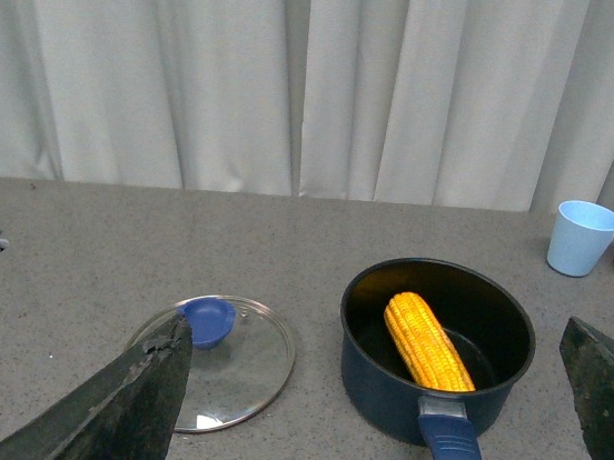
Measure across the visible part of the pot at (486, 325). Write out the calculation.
Physical span ≈ 13.7 cm
Edges: (342, 355), (504, 401)
Span in pixels = sqrt((504 - 342)^2 + (401 - 355)^2) = 168 px
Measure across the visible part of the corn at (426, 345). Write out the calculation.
Physical span ≈ 4.4 cm
Edges: (404, 358), (447, 335)
Span in pixels = sqrt((447 - 404)^2 + (358 - 335)^2) = 49 px
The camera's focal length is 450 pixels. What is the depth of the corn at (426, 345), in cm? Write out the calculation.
Distance from the camera = focal length * physical span / span in pixels = 450 * 4.4 / 49 = 40.4 cm
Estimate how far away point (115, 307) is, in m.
0.493
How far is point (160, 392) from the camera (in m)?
0.083
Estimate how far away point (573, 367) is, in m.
0.094
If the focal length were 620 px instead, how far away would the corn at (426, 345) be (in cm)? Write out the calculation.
Distance from the camera = focal length * physical span / span in pixels = 620 * 4.4 / 49 = 55.7 cm
